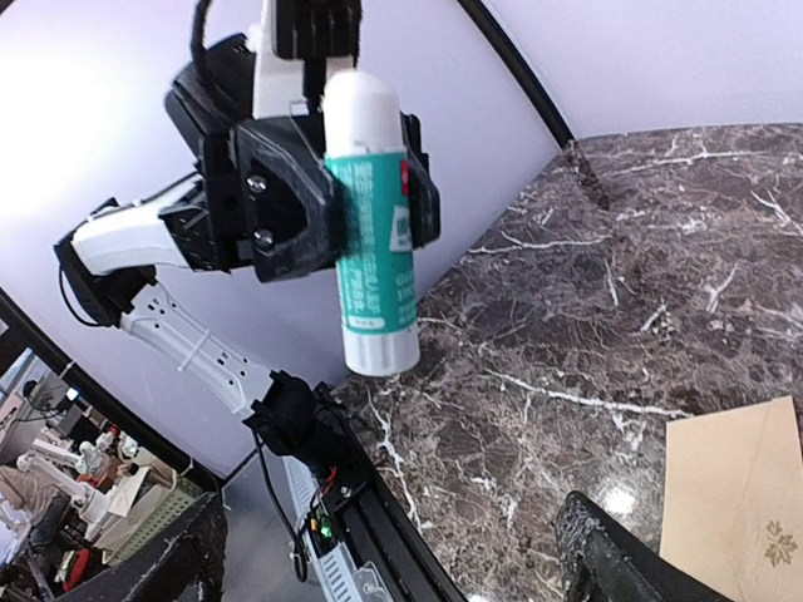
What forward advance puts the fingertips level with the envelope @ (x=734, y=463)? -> 3.7in along the approach axis.
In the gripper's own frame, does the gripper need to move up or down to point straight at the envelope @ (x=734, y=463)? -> Move the gripper down.
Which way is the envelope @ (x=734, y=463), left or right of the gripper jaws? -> Right!
